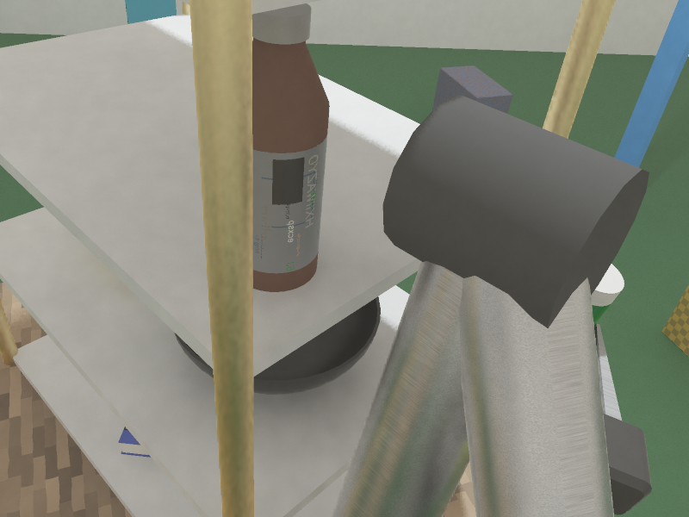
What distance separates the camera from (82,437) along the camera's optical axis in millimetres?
730

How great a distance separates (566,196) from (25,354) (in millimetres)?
778

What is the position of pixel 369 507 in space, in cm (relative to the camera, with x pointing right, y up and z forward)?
(1.5, -14.8, 36.9)

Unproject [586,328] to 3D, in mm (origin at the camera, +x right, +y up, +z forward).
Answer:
(111, -32, 285)

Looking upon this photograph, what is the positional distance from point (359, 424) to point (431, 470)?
20.3 cm

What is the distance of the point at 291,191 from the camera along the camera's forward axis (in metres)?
0.335

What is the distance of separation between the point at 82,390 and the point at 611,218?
70.7 cm

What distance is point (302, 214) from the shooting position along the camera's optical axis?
34.9 cm

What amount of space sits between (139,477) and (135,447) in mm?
34

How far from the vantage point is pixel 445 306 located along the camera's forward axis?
0.304 meters

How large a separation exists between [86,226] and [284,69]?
0.634 feet

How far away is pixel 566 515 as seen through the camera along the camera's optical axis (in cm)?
27.8

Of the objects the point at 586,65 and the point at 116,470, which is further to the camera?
the point at 116,470

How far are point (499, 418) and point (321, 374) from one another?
0.244 metres

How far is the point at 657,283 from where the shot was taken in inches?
94.29

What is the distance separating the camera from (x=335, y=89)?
0.622 metres

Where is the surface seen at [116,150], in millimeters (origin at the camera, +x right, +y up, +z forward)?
(-181, 86, 492)

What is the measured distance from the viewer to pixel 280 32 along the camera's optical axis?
29.2 centimetres

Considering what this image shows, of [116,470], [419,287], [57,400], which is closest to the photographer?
[419,287]

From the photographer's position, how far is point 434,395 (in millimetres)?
323

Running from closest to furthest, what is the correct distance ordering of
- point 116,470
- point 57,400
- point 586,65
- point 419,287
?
point 419,287 < point 586,65 < point 116,470 < point 57,400

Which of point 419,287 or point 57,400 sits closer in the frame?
point 419,287
